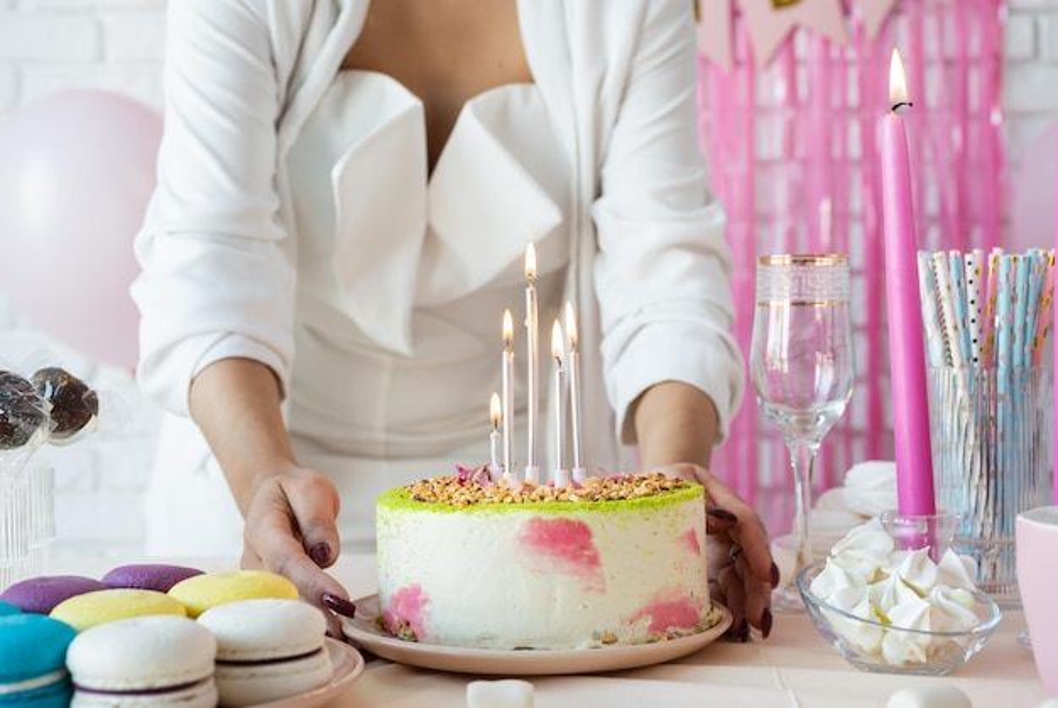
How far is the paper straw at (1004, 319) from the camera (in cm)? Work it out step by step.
Edges: (1006, 254), (1001, 371)
Real size ≈ 7.8 cm
Size in the image = √((1006 - 1001)² + (371 - 254)²) = 117 px
Focal length ≈ 1350 px
Depth = focal length × real size / size in the image = 1350 × 7.8 / 117 = 90.0 cm
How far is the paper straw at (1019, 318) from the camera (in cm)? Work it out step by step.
Edges: (1022, 254), (1016, 368)
Real size ≈ 7.6 cm
Size in the image = √((1022 - 1016)² + (368 - 254)²) = 114 px
Depth = focal length × real size / size in the image = 1350 × 7.6 / 114 = 90.0 cm
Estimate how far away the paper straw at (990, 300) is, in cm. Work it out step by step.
Edges: (995, 248), (986, 368)
Real size ≈ 8.1 cm
Size in the image = √((995 - 986)² + (368 - 248)²) = 120 px
Depth = focal length × real size / size in the image = 1350 × 8.1 / 120 = 91.1 cm
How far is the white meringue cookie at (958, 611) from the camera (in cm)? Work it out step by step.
Edges: (931, 606), (976, 606)
Real size ≈ 2.4 cm
Size in the image = 976 - 931 = 45 px
Depth = focal length × real size / size in the image = 1350 × 2.4 / 45 = 72.0 cm
